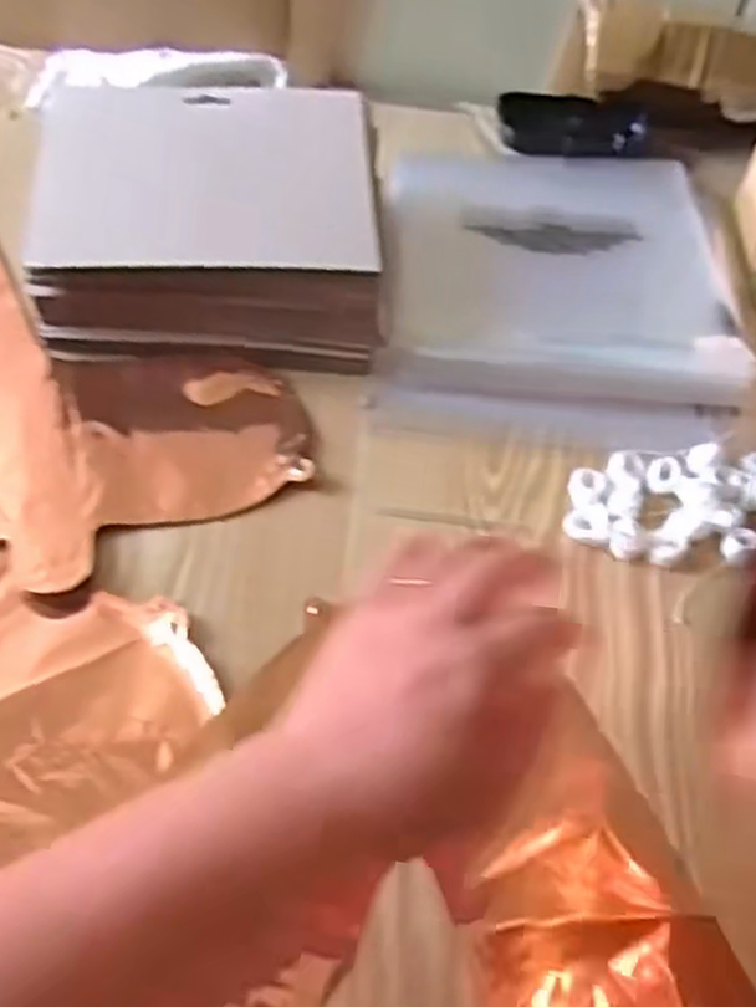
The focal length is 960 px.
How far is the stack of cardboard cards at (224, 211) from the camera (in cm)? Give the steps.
Opposite edges: (23, 234), (379, 234)
Physical size ≈ 21.8 cm
Apparent size = 379 - 23 = 356 px
Depth = focal length × physical size / apparent size = 960 × 21.8 / 356 = 58.8 cm
